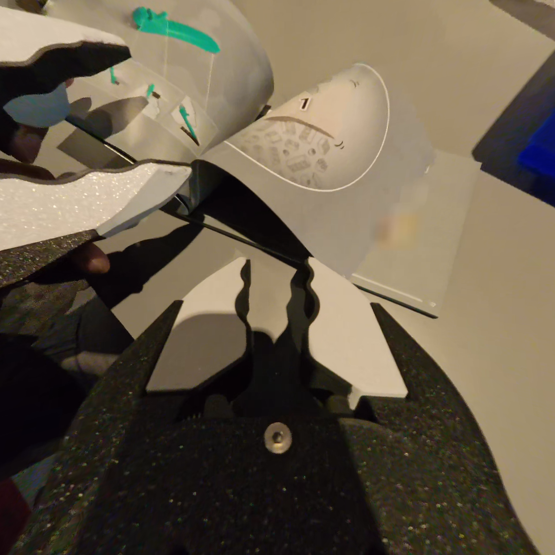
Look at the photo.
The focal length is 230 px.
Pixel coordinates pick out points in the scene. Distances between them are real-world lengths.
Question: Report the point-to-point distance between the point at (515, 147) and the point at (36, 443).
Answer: 47.1 centimetres

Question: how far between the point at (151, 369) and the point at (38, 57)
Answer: 13.2 centimetres

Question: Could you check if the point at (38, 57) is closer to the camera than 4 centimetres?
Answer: no

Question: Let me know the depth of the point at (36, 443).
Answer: 20.7 centimetres

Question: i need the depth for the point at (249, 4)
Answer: 26.5 centimetres

